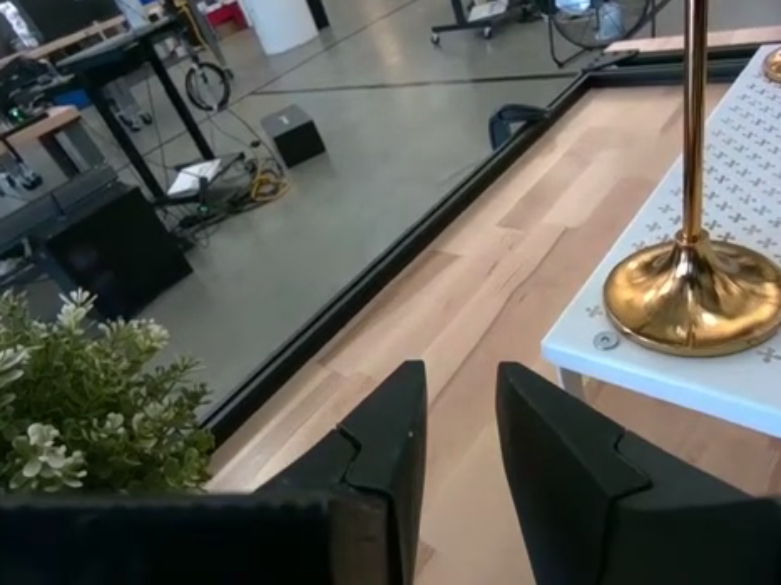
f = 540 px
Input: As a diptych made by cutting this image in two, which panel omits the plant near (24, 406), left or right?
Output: right
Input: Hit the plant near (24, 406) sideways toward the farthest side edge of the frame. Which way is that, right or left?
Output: right
